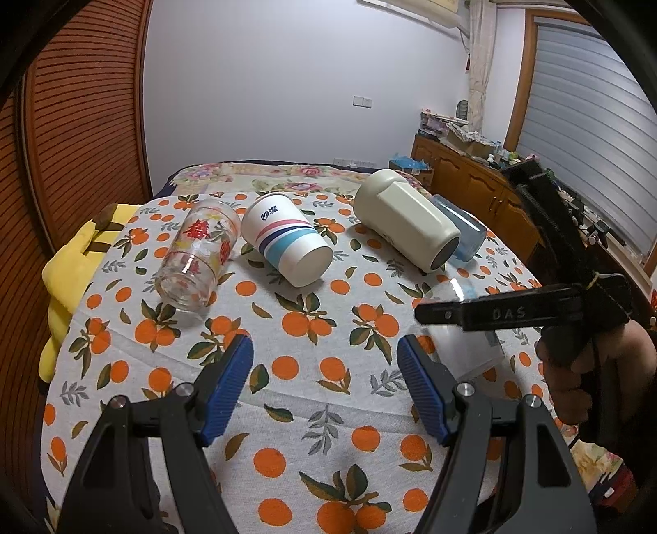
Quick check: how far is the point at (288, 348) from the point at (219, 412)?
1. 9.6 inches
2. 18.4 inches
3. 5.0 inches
3.
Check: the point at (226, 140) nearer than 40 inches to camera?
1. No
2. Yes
1.
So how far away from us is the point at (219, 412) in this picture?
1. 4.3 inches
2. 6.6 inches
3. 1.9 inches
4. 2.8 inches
4.
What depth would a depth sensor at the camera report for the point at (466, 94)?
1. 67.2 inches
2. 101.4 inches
1.
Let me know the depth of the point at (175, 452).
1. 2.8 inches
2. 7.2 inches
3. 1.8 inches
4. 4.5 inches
3.
